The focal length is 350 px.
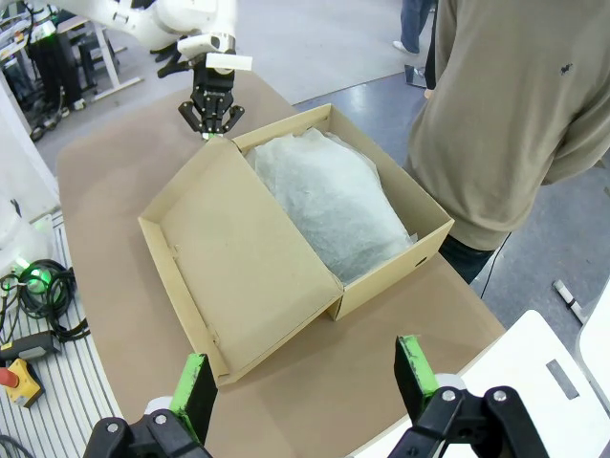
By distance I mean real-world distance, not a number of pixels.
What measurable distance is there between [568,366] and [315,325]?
377 mm

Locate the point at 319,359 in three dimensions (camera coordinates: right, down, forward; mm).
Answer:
(22, 189, 480)

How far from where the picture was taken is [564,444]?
0.30m

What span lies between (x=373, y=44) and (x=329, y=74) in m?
0.58

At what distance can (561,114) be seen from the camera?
34.6 cm

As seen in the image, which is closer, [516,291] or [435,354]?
[435,354]

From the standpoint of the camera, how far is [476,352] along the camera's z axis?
18.77 inches

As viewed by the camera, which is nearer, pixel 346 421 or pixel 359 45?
pixel 346 421

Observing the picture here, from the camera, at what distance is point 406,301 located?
0.52 meters

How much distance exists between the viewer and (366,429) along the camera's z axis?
0.41 metres

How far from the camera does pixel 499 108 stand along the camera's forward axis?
1.354 ft

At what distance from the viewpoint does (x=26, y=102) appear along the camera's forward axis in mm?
2138

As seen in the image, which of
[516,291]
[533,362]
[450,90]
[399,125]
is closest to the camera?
[533,362]

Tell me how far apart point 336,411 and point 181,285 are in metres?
0.32

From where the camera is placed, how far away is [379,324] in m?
0.50

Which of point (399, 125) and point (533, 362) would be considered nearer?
point (533, 362)

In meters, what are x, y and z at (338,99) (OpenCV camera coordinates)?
(0.216, -0.818, 2.103)

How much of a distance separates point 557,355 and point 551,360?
13mm

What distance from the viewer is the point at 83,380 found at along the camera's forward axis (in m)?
0.54

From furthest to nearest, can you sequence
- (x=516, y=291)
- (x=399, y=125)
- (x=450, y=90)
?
(x=399, y=125), (x=516, y=291), (x=450, y=90)

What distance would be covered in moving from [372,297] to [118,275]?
459mm

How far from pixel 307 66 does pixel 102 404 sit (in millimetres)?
2289

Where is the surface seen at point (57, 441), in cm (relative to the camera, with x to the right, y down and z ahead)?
(-48.8, 41.5, 46.7)
